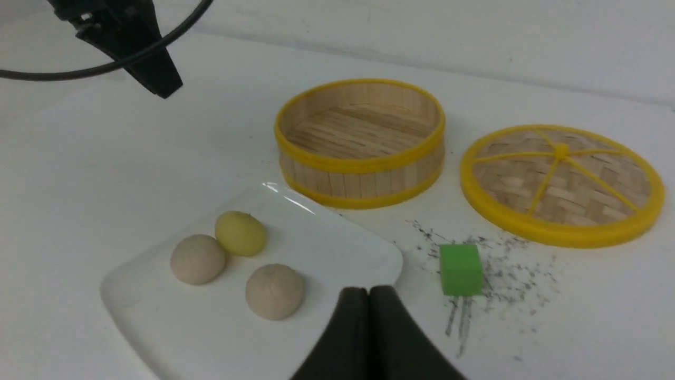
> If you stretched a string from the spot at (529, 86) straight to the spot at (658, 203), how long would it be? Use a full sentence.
The 3D distance between the spot at (529, 86) and the spot at (658, 203) comes to 35.0 cm.
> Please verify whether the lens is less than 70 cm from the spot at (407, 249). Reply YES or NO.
YES.
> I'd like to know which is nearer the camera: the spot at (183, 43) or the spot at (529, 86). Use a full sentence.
The spot at (183, 43) and the spot at (529, 86) differ in depth, and the closer of them is the spot at (529, 86).
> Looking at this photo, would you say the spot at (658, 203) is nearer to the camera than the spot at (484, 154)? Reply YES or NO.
YES.
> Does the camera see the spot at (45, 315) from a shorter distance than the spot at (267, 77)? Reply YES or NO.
YES.
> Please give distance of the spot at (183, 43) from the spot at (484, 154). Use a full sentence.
The spot at (183, 43) and the spot at (484, 154) are 78.7 cm apart.
